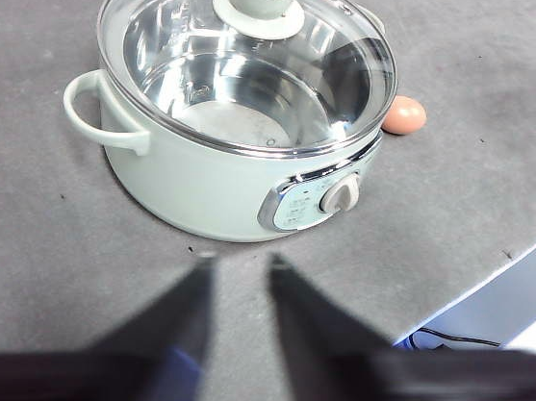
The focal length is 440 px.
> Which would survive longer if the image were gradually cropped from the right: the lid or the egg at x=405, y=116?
The lid
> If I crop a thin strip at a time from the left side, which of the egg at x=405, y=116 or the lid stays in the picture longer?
The egg
